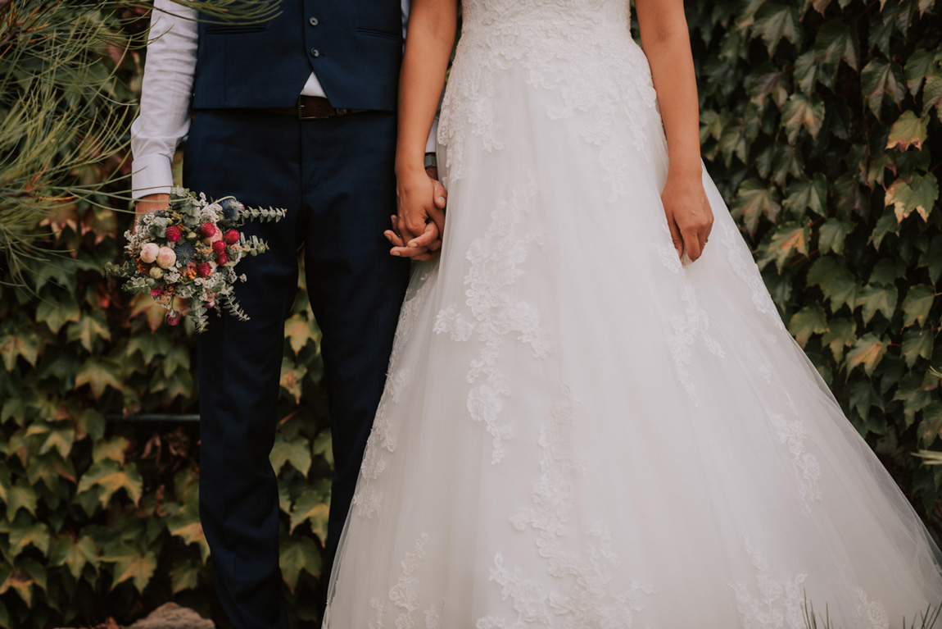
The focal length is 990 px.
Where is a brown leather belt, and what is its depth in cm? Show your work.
Pixel: (311, 108)
Edges: (259, 108), (368, 109)
Span in the image = √((368 − 259)² + (109 − 108)²) = 109 px
Actual span ≈ 18.8 cm
Depth = focal length × actual span ÷ span in the image = 990 × 18.8 ÷ 109 = 170.8 cm
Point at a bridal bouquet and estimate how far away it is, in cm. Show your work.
Pixel: (190, 253)
Edges: (123, 288), (283, 211)
Span in the image = √((283 − 123)² + (288 − 211)²) = 178 px
Actual span ≈ 29.5 cm
Depth = focal length × actual span ÷ span in the image = 990 × 29.5 ÷ 178 = 164.1 cm
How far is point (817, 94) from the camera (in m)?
2.123
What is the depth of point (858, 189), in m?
2.084
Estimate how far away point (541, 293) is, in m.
1.567
